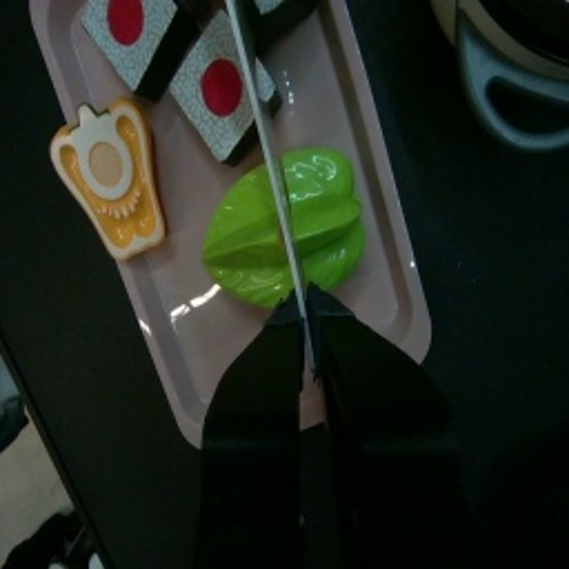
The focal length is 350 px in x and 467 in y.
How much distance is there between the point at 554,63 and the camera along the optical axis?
11.1 cm

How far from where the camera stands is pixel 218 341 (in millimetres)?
230

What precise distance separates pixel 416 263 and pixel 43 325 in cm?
27.3

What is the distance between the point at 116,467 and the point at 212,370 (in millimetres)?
114

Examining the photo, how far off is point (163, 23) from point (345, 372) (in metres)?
0.176

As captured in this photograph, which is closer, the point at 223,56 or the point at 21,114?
the point at 223,56

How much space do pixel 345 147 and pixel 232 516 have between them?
0.155m

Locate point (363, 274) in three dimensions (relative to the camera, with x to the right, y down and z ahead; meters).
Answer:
(0.044, -0.004, 0.196)

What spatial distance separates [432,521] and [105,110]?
21.9 cm

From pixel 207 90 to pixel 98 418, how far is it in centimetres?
20.6

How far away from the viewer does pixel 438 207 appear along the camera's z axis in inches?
7.12

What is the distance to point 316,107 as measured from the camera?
188 millimetres

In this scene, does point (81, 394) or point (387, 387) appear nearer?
point (387, 387)

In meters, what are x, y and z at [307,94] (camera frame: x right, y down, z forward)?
(0.013, -0.077, 0.188)

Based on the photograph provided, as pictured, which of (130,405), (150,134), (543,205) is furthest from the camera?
(130,405)

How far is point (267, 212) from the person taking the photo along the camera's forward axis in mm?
168

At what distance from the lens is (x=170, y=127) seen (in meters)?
0.214

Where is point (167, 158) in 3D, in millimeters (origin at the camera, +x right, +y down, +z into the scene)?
(-73, -59, 217)

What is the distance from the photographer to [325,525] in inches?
9.15

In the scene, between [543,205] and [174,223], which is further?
[174,223]

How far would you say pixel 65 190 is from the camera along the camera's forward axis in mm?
241

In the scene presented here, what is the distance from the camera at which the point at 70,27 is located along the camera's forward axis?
0.220 metres

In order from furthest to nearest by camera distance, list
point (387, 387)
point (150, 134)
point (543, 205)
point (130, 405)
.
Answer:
point (130, 405) > point (150, 134) > point (543, 205) > point (387, 387)
